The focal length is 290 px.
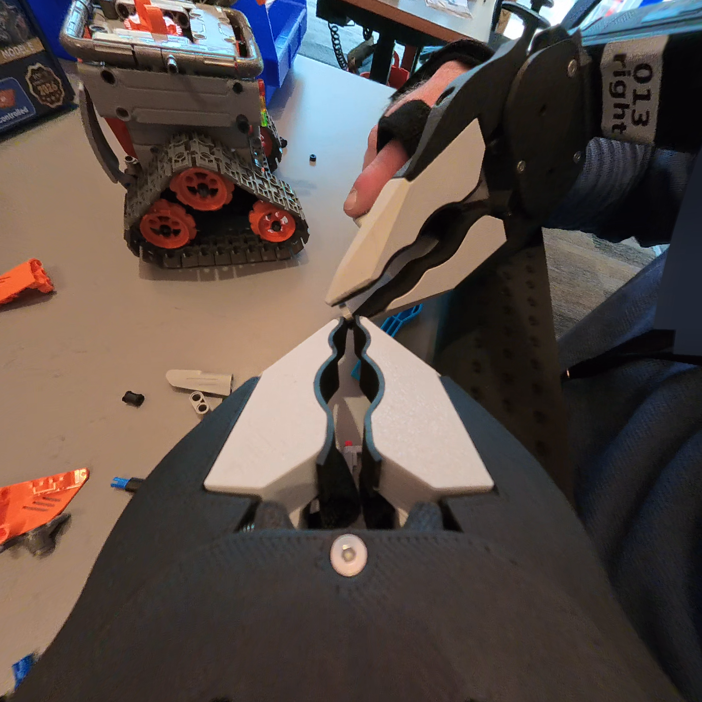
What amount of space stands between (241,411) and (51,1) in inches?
19.61

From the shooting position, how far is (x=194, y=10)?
0.186 m

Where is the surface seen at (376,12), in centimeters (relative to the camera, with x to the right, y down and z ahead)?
(9.6, -130.4, 113.5)

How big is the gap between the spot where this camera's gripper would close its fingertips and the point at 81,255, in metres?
0.218

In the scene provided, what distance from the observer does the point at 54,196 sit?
0.240 meters

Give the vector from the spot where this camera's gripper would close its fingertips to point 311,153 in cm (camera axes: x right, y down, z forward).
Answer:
(-4.5, -21.2, 18.7)

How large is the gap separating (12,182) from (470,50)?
35.1 centimetres

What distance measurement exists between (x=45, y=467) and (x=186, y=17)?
279 mm

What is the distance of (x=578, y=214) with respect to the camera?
30.1cm

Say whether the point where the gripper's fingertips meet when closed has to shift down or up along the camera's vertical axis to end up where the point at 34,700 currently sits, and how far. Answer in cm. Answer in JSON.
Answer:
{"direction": "down", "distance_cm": 6.1}

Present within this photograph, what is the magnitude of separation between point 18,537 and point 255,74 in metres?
0.270

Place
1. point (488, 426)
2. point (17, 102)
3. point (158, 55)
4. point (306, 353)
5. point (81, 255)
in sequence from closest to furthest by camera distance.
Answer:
point (488, 426) → point (306, 353) → point (158, 55) → point (81, 255) → point (17, 102)

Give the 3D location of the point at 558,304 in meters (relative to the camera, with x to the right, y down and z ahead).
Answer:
(1.051, -0.237, 1.494)

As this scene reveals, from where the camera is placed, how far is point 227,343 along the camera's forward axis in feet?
0.681

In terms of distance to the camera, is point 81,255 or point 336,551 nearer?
point 336,551

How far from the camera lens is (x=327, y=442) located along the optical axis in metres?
0.073

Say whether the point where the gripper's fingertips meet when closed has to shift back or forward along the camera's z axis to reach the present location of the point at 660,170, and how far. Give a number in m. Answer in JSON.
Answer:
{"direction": "forward", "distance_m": 0.114}

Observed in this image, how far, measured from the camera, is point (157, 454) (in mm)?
168

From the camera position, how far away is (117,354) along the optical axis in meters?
0.190

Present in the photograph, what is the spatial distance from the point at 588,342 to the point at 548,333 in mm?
45

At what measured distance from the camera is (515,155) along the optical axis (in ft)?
0.455

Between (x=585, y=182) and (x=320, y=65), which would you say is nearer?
(x=585, y=182)

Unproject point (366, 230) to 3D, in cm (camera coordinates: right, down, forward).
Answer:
(0.7, -5.6, 13.7)

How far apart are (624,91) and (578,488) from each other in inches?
8.71

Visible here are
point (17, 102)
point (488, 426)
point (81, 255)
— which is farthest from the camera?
point (17, 102)

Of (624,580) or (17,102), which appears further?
(17,102)

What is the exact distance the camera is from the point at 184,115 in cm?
17.6
